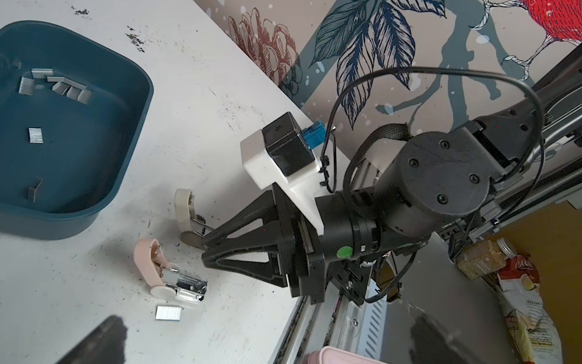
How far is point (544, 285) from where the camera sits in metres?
0.855

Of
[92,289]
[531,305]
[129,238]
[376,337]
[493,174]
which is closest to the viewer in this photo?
[493,174]

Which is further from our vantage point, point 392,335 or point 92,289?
point 392,335

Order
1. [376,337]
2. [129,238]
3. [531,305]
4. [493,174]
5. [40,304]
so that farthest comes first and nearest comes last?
1. [531,305]
2. [376,337]
3. [129,238]
4. [40,304]
5. [493,174]

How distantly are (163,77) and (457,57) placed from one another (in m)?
0.584

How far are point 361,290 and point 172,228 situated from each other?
31.2 centimetres

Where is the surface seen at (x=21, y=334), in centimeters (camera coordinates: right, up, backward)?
(-22.0, -11.6, -23.1)

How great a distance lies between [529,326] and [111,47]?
3.179 ft

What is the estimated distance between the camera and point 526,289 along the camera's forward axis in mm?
717

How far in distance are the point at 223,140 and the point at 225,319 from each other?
0.899 feet

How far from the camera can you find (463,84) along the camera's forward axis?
63.6 cm

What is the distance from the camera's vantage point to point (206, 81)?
1.872 feet

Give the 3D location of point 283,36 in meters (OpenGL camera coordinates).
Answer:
(-0.021, 0.351, -0.732)

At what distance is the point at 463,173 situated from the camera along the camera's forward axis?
0.207m

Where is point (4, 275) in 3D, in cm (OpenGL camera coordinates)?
(-24.9, -7.6, -24.0)

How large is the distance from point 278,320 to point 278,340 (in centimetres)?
2.2

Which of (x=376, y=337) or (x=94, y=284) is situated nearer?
(x=94, y=284)

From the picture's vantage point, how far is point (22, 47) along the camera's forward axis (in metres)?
0.317

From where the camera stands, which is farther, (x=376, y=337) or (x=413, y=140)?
(x=376, y=337)

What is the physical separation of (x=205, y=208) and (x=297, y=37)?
0.506m

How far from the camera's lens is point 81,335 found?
25.5 cm

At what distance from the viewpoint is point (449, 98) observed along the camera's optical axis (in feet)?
2.163

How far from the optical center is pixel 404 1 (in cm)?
60.0
